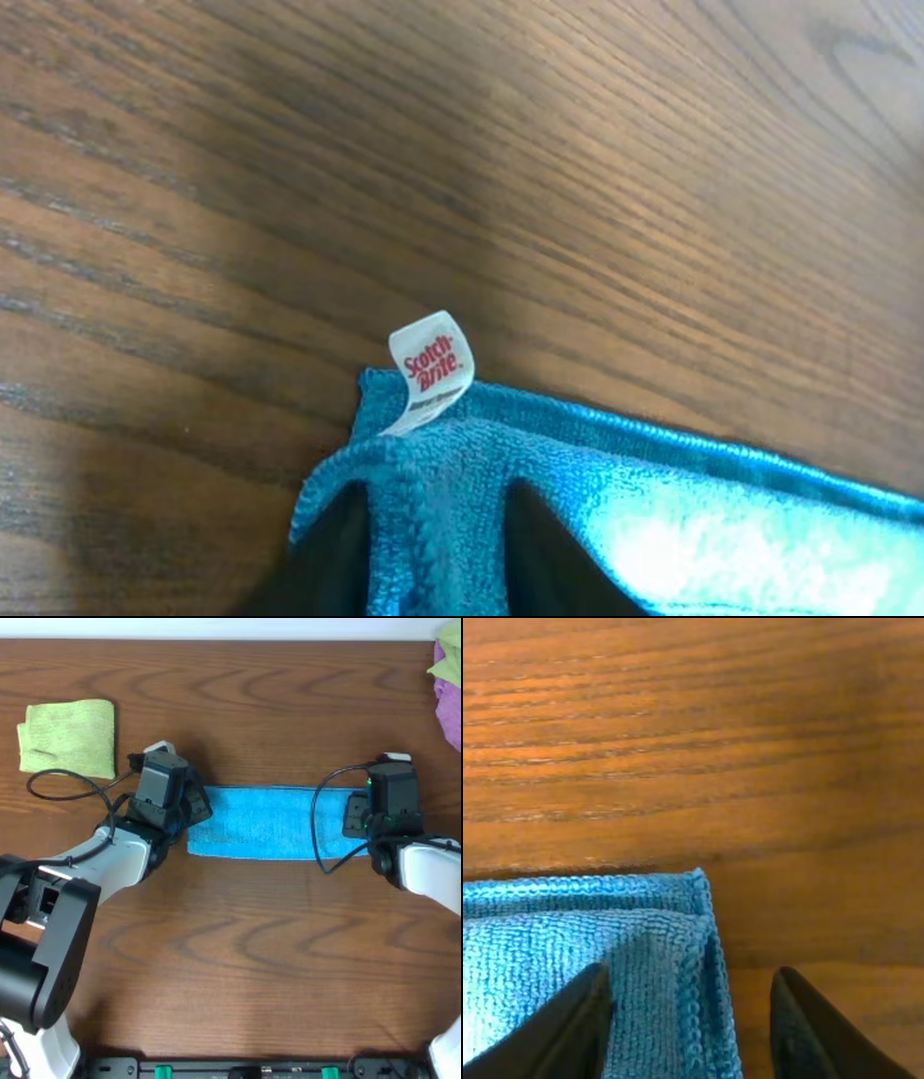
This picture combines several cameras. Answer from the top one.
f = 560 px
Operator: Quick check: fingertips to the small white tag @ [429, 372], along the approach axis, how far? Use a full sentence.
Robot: Ignoring sideways offset, the small white tag @ [429, 372] is ahead of the fingertips along the approach axis by 3.8 centimetres.
